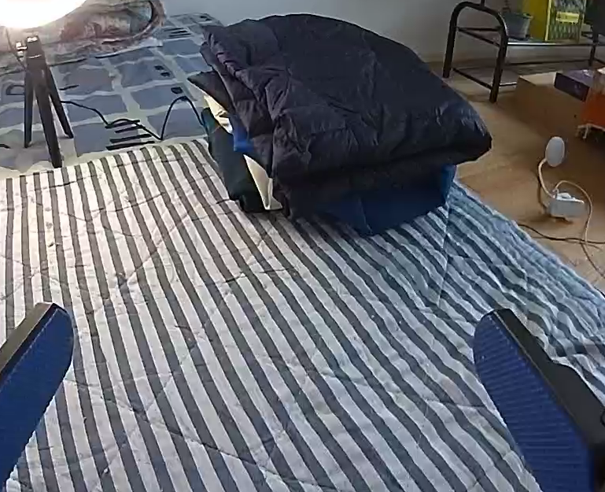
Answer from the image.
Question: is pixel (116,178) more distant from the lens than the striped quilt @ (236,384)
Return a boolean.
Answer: true

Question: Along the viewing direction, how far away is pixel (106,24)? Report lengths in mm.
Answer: 1093 millimeters

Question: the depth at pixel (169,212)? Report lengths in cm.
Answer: 60.0 centimeters

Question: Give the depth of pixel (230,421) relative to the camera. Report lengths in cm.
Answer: 37.4 centimeters

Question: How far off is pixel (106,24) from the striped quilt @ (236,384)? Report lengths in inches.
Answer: 42.2 inches

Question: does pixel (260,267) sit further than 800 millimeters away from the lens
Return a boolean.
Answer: false

